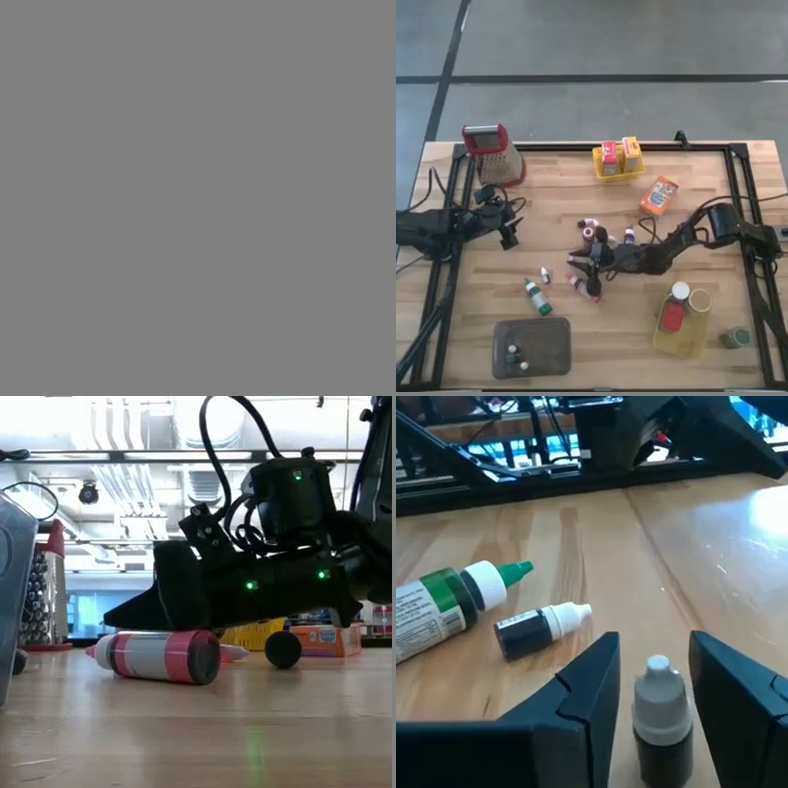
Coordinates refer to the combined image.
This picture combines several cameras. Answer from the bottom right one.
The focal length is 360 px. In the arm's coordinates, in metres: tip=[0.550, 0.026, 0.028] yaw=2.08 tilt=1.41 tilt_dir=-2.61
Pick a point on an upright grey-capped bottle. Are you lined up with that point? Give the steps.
Upright grey-capped bottle: pixel (662, 713)
Going straight down, the gripper lands at: (669, 738)
Gap right in the image ≈ -0.001 m
Gap up in the image ≈ -0.019 m (measured in the arm's xy plane; from this camera angle, the point appears above the landing spot)
Image right, in the arm's axes = (cos(yaw), sin(yaw)) = (cos(2.08), sin(2.08)) = (-0.487, 0.873)
Image up, in the arm's axes = (-sin(yaw), cos(yaw)) = (-0.873, -0.487)
Move = gap right × image right + gap up × image up = -0.001 × (-0.487, 0.873) + (-0.019) × (-0.873, -0.487) = (0.017, 0.008) m
Goal = tip + move = (0.550, 0.026) + (0.017, 0.008) = (0.567, 0.034) m
Length of the move = √(0.017² + 0.008²) = 0.019 m
Lined up (within 0.02 m)? 0.019 < 0.02, so yes
